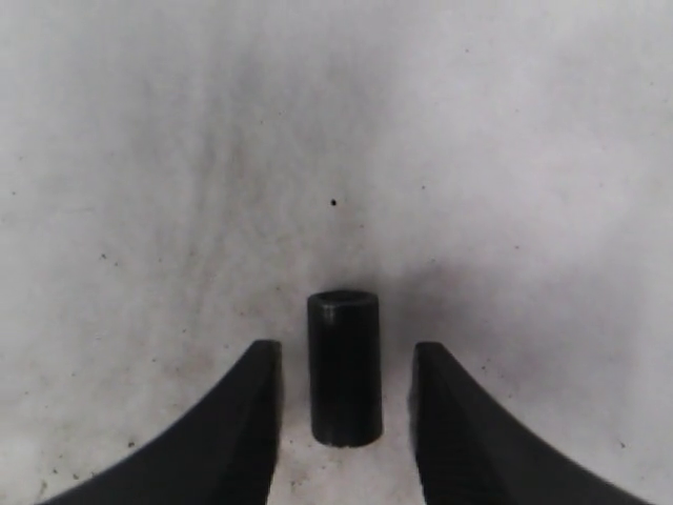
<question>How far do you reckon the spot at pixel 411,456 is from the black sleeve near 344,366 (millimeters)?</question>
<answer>38 mm</answer>
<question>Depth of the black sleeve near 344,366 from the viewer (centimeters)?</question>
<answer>12.3 cm</answer>
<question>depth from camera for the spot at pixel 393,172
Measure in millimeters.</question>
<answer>134 mm</answer>
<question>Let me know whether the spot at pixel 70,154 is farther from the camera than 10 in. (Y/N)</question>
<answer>N</answer>
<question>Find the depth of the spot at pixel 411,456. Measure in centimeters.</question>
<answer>14.0 cm</answer>
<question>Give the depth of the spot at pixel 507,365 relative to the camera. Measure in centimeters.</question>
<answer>13.9 cm</answer>
